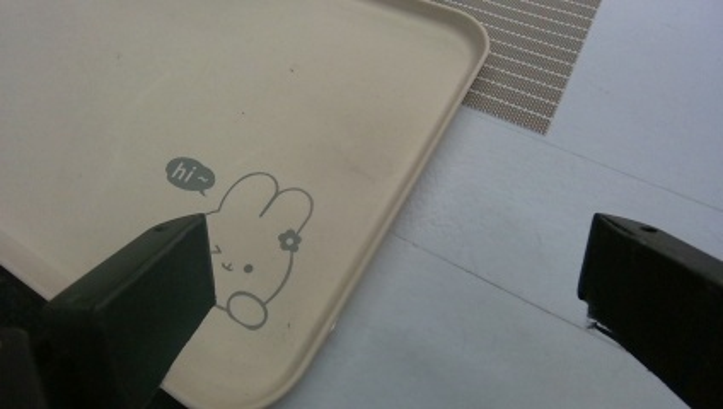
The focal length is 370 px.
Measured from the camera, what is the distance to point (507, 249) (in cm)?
18.2

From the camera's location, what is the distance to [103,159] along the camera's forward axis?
0.701 feet

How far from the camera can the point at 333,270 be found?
0.178 meters

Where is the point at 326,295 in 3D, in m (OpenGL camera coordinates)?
(-0.016, -0.043, -0.172)

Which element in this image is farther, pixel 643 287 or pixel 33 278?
pixel 33 278

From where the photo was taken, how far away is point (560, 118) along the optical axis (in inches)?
8.60

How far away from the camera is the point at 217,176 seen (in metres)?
0.205

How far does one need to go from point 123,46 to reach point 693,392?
330 millimetres

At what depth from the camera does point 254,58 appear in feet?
0.812

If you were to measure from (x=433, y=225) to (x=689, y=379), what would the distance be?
0.412 ft

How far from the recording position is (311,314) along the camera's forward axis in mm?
168

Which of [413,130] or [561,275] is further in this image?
[413,130]

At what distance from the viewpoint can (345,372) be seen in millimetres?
158

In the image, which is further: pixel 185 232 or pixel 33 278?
pixel 33 278

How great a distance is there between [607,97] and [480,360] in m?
0.178

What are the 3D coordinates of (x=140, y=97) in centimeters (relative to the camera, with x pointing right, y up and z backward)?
(-14.0, 6.8, -23.5)

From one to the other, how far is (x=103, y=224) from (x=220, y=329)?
0.090 m

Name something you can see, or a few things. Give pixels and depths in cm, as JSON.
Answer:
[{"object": "placemat", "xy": [529, 58], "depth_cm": 24.2}, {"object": "tray", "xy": [254, 103], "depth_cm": 22.9}]
